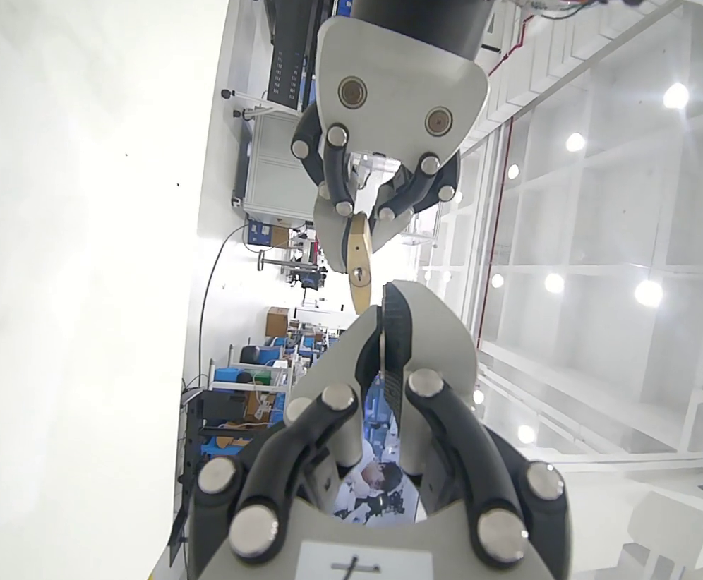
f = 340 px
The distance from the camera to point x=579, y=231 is 202 inches.
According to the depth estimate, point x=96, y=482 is 13 inches from the camera.
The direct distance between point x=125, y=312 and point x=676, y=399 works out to 234 inches.
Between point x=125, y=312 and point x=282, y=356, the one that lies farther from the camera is point x=282, y=356.
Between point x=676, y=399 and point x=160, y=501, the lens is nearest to point x=160, y=501.
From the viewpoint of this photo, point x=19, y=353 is 9 inches away.
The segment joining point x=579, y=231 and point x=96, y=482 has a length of 248 inches.
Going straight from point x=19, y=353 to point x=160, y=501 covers 15 inches.
